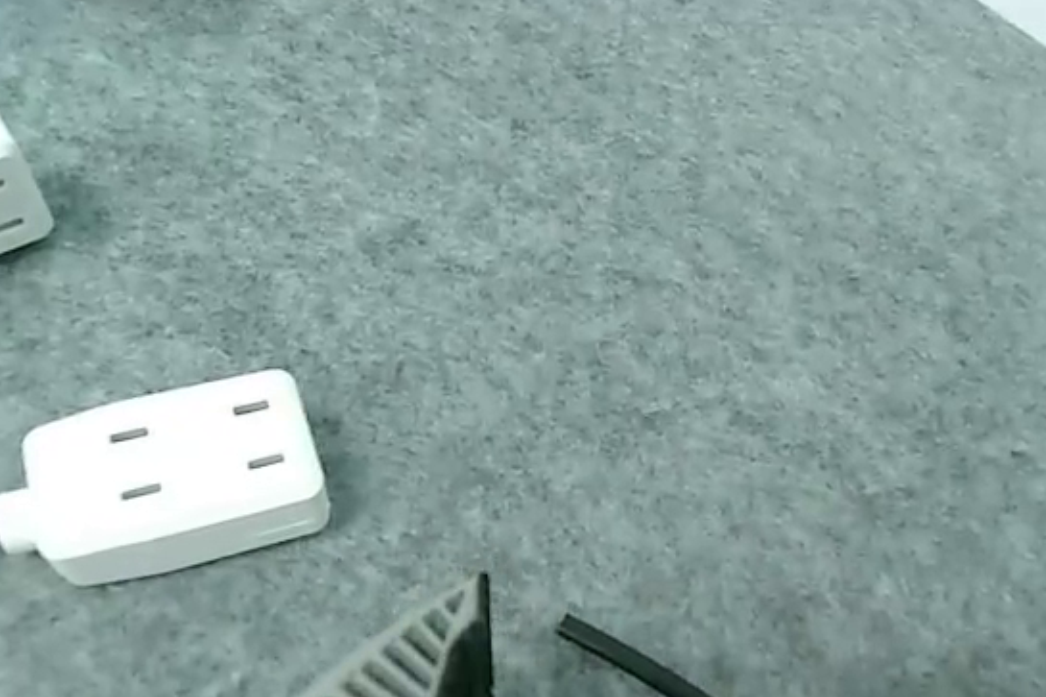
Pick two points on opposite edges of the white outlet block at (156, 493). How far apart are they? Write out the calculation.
Actual size: about 3.4 cm
Opposite edges: (132, 397), (175, 568)
Apparent size = sqrt((175 - 132)^2 + (568 - 397)^2) = 176 px
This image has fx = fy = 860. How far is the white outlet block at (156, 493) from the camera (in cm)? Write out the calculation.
Distance = focal length * actual size / apparent size = 860 * 3.4 / 176 = 16.6 cm
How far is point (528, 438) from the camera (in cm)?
20.6
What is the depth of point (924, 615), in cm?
21.4
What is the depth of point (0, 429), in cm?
17.4
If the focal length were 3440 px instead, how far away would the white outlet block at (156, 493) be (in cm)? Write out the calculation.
Distance = focal length * actual size / apparent size = 3440 * 3.4 / 176 = 66.5 cm
